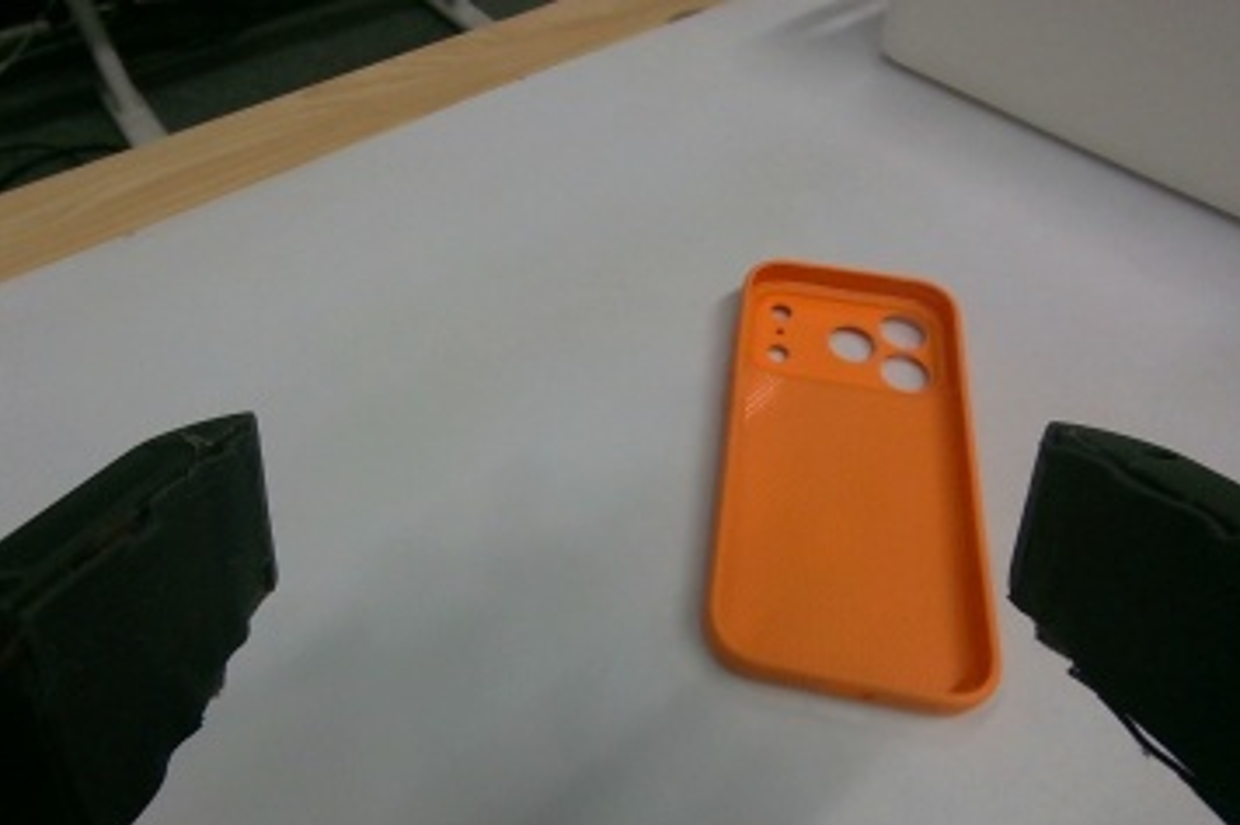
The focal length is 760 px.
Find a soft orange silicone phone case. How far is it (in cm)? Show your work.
Pixel: (851, 583)
Edge pixels: (725, 472), (978, 497)
Span in the image = √((978 − 725)² + (497 − 472)²) = 254 px
Actual span ≈ 7.5 cm
Depth = focal length × actual span / span in the image = 760 × 7.5 / 254 = 22.4 cm
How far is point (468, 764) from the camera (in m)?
0.183
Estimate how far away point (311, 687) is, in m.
0.194
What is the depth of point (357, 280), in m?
0.290
